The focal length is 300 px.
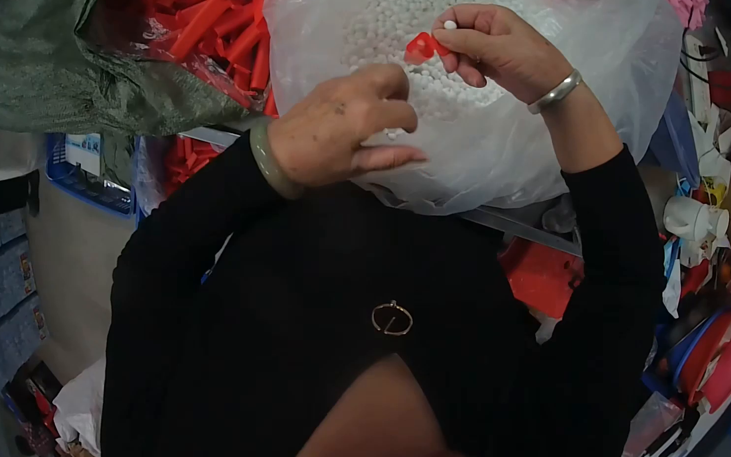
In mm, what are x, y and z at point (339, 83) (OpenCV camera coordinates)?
(-21, -110, 213)

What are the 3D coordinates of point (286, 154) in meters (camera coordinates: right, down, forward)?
(-0.057, -0.052, 0.208)

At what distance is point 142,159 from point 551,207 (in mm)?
1007

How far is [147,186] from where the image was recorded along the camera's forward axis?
0.74 meters

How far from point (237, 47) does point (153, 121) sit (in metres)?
0.14

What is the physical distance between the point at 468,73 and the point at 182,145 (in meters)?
0.90

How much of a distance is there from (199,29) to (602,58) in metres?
0.45

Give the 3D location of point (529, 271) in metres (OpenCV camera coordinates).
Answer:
(0.398, 0.112, 0.660)

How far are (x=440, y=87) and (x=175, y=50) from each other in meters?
0.34

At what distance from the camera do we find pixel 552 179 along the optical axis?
0.957 ft

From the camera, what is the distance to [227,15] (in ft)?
0.86

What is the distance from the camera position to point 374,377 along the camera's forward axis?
167 mm

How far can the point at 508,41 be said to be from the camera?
0.18m

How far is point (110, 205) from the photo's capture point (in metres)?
0.80

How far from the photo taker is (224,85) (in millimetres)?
305

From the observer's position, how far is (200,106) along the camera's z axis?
0.986 feet

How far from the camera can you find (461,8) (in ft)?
0.65
